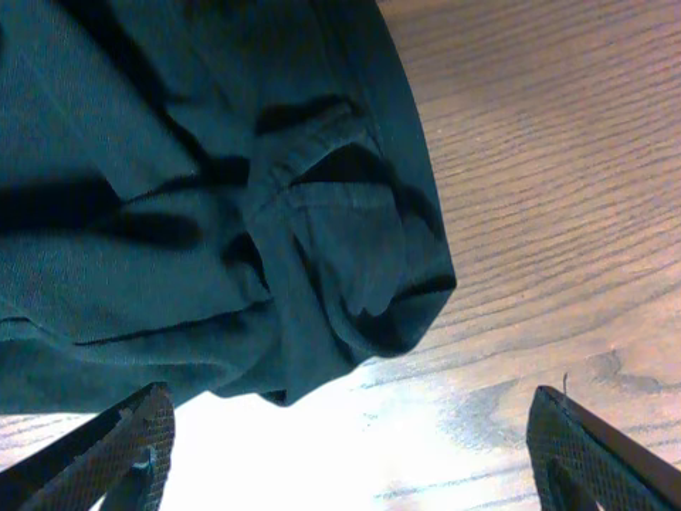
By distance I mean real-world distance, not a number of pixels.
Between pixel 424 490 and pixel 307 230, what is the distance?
0.167 meters

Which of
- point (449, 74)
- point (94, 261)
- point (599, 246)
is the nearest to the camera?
point (94, 261)

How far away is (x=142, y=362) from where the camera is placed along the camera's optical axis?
172 mm

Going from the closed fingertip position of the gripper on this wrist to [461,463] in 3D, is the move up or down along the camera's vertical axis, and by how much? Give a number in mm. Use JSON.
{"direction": "down", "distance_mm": 77}

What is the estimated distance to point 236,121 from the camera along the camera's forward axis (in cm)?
18.3

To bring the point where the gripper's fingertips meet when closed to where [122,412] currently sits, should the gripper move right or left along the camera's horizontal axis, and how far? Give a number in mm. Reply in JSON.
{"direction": "left", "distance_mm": 39}

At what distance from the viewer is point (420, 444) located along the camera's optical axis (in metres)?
0.239

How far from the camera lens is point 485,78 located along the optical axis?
0.638 feet

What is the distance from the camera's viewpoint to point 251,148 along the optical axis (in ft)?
0.606

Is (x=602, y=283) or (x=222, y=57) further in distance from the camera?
(x=602, y=283)

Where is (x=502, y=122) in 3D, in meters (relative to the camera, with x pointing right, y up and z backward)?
(0.072, 0.058, -0.200)

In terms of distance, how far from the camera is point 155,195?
173mm

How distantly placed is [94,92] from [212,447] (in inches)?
6.52

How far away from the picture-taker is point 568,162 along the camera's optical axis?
8.19 inches

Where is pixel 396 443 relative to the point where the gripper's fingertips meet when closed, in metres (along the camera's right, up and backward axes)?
(0.027, -0.063, -0.142)

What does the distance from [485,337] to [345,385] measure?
0.241 feet

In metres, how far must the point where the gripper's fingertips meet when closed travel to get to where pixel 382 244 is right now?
0.094

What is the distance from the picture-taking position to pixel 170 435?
0.096 m

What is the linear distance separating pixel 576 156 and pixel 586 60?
0.042m

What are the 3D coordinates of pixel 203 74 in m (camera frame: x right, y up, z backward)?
(-0.053, 0.070, -0.178)

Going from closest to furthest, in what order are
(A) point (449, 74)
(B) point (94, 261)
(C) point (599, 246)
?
(B) point (94, 261) → (A) point (449, 74) → (C) point (599, 246)

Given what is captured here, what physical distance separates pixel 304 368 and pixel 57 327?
91mm

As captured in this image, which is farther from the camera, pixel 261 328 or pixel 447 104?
pixel 447 104

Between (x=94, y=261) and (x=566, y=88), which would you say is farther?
(x=566, y=88)

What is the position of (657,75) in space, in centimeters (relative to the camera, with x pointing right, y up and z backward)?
(14.3, 8.1, -20.2)

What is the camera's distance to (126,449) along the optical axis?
0.077 m

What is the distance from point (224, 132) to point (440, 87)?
92mm
